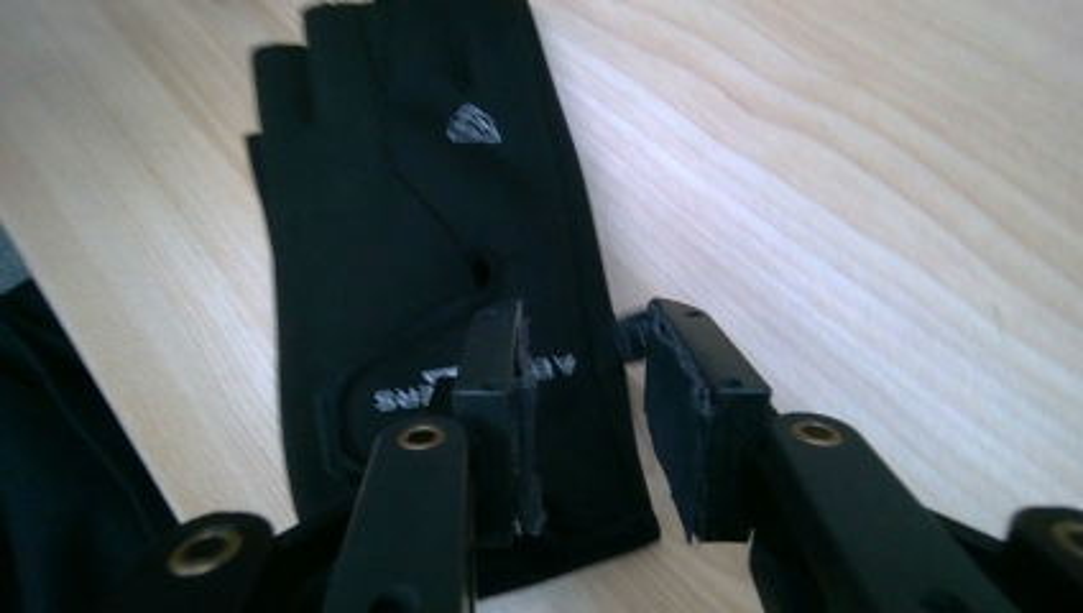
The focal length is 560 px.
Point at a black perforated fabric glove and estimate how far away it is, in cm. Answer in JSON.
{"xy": [422, 190], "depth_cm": 17.9}
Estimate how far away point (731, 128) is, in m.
0.19
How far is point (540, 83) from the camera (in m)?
0.19
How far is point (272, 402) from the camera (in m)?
0.18
